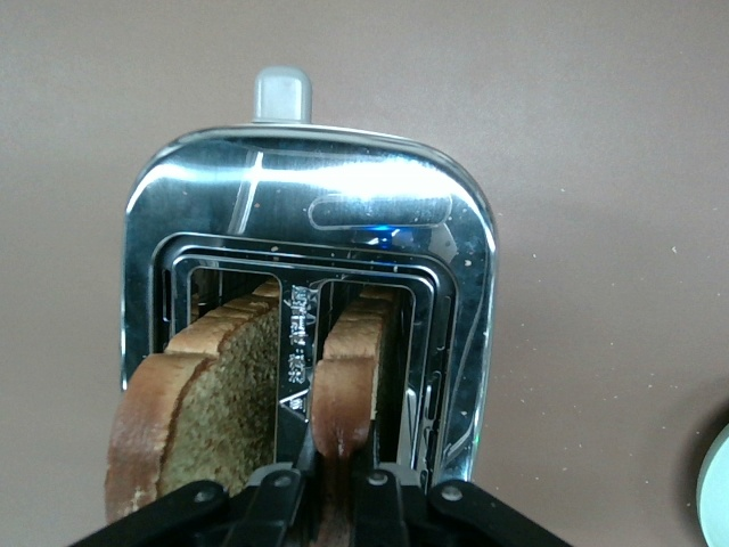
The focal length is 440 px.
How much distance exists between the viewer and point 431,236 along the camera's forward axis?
0.163 meters

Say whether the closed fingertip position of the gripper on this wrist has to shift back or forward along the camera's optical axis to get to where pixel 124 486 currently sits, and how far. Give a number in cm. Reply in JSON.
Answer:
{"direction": "back", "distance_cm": 2.8}

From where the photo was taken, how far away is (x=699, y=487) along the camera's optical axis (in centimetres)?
34.9

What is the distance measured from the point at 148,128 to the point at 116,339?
7.11 inches

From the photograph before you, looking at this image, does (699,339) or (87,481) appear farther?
(87,481)

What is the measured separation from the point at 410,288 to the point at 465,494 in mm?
78

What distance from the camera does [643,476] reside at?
0.372 meters

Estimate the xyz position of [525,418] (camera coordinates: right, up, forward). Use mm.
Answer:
(132, -118, 370)

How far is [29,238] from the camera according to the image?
14.54 inches

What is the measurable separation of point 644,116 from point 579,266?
0.383 ft

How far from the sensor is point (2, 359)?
1.287 ft

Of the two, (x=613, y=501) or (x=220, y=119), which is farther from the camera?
(x=613, y=501)

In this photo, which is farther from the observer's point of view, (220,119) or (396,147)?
(220,119)

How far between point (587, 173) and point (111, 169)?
373 millimetres

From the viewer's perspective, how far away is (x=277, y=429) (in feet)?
0.613

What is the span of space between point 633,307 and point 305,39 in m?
0.325

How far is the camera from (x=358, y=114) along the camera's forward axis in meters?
0.333

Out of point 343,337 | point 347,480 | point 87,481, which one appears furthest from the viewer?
point 87,481

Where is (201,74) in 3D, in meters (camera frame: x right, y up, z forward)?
(-0.128, 0.156, 0.335)

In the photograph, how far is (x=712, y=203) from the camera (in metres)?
0.327

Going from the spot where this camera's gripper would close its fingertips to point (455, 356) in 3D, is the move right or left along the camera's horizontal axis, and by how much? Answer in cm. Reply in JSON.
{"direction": "right", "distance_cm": 4.4}

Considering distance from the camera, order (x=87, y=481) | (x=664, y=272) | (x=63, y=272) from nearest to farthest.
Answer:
(x=664, y=272), (x=63, y=272), (x=87, y=481)

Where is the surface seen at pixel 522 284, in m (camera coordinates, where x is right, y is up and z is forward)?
(0.122, -0.005, 0.349)

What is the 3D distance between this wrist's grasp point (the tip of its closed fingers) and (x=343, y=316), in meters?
0.048

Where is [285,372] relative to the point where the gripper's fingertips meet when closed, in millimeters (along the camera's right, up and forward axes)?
(-23, 24, 14)

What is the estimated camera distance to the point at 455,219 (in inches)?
6.36

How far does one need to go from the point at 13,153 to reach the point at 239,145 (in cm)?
31.3
